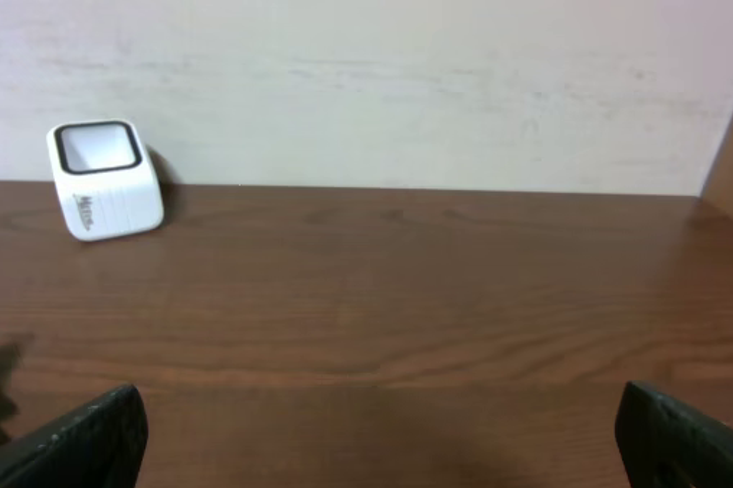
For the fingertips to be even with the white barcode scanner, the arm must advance 0.36m.
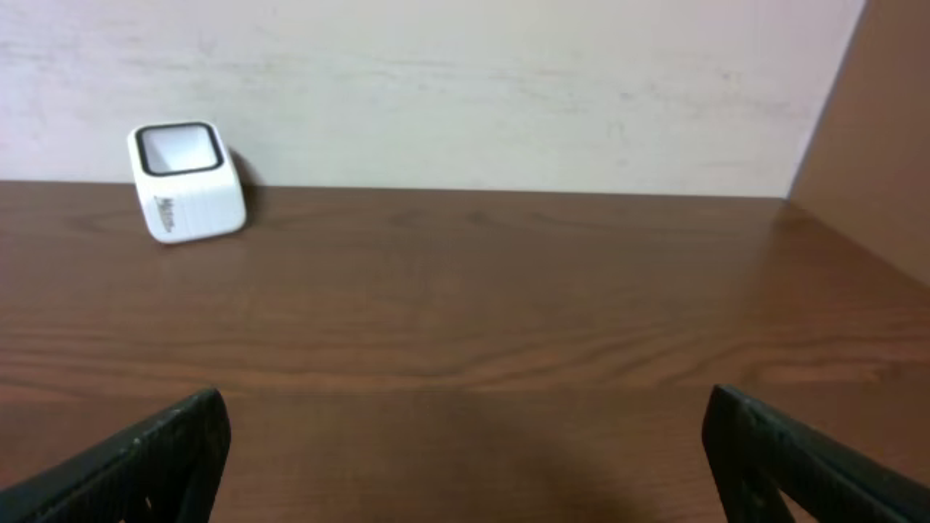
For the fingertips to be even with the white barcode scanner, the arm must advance 0.36m.
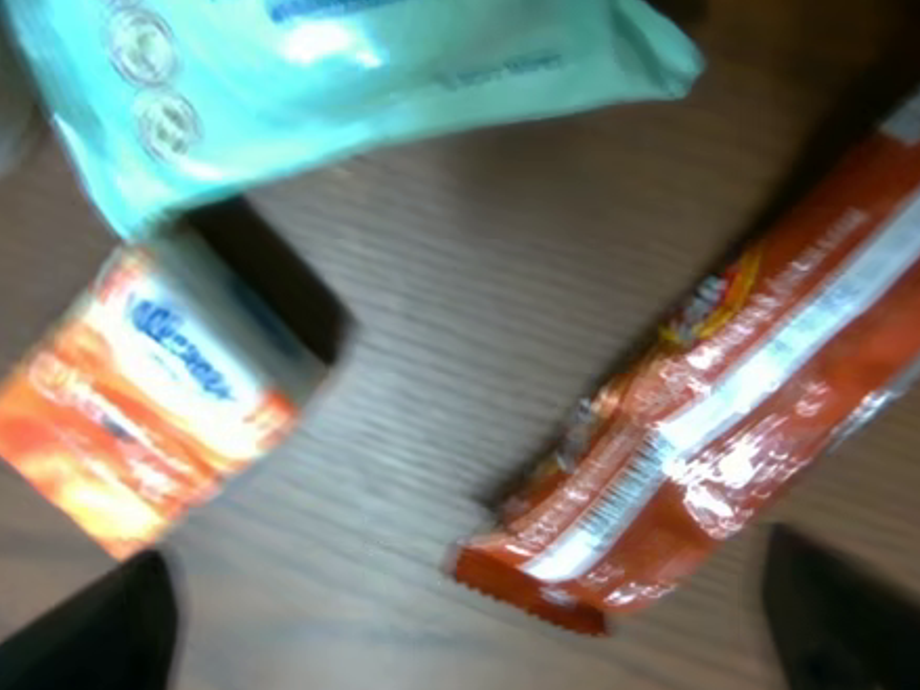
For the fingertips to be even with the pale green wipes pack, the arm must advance 0.06m.
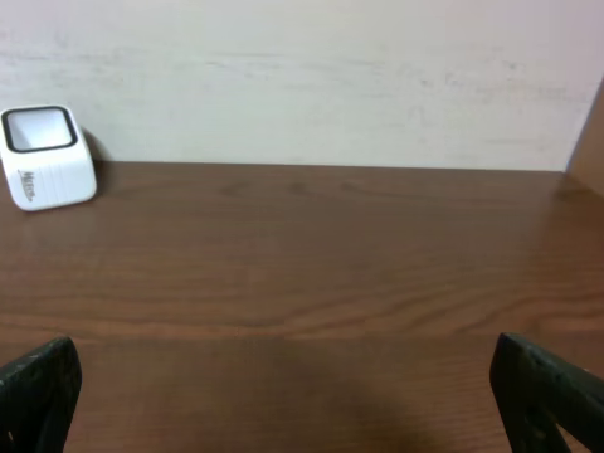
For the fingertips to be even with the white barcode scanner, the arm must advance 0.35m.
